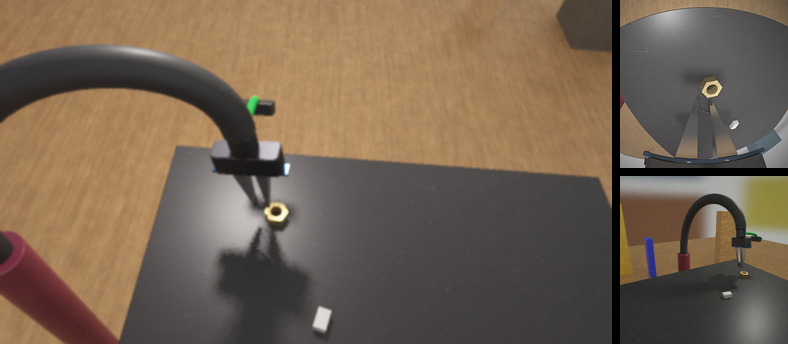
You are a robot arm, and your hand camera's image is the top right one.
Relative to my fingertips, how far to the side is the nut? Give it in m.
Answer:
Right 0.022m
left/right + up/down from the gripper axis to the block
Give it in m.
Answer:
Right 0.124m; down 0.161m
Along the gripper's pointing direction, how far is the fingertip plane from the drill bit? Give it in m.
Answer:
0.047m
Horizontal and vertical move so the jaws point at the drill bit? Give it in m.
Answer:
Right 0.007m; down 0.071m
